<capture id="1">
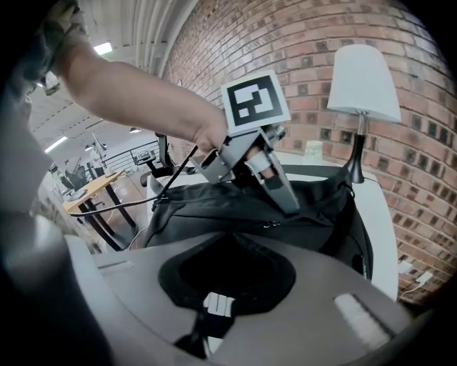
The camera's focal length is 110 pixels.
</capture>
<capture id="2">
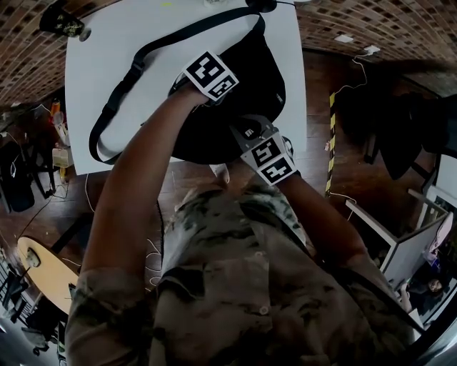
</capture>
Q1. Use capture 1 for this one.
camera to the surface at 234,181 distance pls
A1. ~16 cm

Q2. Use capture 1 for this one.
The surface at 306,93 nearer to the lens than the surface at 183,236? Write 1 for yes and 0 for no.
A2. 0

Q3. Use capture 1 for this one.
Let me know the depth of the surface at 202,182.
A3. ~34 cm

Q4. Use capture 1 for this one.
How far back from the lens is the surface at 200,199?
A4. ~19 cm

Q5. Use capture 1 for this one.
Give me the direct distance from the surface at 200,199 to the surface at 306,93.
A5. ~54 cm

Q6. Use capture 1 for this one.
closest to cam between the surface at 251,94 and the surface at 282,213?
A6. The surface at 251,94

